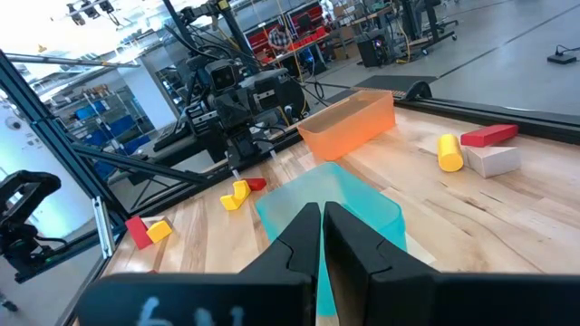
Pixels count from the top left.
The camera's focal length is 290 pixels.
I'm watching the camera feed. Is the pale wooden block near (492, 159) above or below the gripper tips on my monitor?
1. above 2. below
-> 1
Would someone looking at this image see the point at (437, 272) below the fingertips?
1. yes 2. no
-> 1
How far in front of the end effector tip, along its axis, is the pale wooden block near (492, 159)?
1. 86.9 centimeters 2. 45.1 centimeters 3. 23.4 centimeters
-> 3
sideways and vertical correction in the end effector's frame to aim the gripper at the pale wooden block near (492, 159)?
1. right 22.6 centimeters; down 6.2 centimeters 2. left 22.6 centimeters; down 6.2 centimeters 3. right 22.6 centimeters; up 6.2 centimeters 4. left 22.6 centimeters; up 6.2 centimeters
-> 1
